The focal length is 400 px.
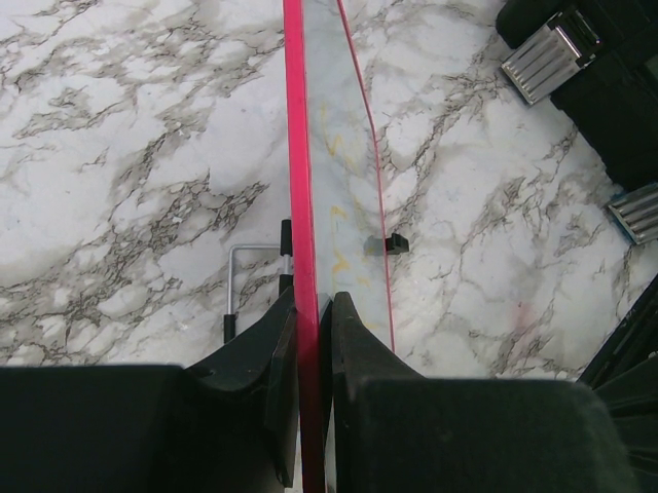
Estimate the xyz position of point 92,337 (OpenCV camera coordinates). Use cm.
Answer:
(-19.9, 7.1, 33.1)

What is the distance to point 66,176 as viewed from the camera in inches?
13.79

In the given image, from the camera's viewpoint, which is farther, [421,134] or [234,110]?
[421,134]

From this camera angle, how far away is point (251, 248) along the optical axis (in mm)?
380

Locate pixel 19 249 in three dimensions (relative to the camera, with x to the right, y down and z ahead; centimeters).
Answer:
(-25.9, -0.2, 33.0)

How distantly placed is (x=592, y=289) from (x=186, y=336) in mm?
457

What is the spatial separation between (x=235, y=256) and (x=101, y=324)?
125 millimetres

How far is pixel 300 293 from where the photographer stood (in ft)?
0.382

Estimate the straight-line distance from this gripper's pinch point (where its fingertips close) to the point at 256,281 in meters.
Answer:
0.235

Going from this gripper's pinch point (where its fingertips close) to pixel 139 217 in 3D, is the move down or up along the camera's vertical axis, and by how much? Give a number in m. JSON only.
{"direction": "up", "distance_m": 0.049}

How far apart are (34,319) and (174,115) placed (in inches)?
8.52

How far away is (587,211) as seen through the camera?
498mm

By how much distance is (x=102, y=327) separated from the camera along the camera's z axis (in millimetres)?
335

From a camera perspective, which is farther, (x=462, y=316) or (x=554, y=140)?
(x=554, y=140)

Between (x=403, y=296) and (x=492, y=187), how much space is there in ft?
0.576

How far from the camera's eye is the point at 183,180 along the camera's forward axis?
0.376 metres

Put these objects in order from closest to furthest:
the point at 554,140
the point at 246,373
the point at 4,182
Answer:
the point at 246,373 → the point at 4,182 → the point at 554,140

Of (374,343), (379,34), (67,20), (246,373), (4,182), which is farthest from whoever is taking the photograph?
(379,34)

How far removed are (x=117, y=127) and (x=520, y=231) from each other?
43.8cm

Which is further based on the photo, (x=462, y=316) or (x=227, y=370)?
(x=462, y=316)

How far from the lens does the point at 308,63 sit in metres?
0.137

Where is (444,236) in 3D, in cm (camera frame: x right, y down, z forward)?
(12.3, -1.6, 43.8)

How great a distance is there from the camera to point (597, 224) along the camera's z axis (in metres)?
0.498

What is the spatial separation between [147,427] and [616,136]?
1.931ft

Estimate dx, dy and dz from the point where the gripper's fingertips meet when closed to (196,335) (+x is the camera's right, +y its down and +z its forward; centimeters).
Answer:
(-11.2, 5.5, 20.4)

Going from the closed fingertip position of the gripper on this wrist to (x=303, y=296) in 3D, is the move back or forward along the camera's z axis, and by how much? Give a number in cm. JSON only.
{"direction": "back", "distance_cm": 3.3}

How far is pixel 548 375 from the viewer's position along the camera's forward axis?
438 millimetres
